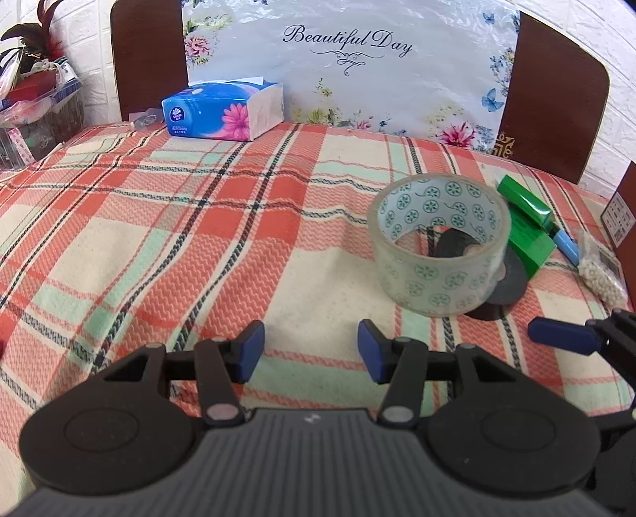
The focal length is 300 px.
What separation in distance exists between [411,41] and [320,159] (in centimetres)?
21.5

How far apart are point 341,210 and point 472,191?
0.341ft

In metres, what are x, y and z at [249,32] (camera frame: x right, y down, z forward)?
(-0.082, -0.305, 0.311)

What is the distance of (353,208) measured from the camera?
0.239m

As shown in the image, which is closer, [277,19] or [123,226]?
[123,226]

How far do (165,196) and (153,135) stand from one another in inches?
6.81

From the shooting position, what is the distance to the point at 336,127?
367 mm

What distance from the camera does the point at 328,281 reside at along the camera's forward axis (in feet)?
0.609

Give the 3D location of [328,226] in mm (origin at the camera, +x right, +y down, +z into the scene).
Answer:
(14, -24, 222)

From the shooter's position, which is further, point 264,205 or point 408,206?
point 264,205

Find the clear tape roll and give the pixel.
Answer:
(439, 246)

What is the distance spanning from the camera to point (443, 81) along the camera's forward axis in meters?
0.321

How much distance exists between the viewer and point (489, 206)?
160mm

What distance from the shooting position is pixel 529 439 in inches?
1.67

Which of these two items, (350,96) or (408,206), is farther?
(350,96)

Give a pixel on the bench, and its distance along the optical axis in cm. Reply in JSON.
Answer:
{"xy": [167, 222], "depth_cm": 22.1}

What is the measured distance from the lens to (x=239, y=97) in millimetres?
288

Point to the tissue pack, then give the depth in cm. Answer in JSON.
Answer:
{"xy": [224, 109], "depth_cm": 29.8}

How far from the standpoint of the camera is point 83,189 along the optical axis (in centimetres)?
25.5

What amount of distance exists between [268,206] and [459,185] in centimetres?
14.6
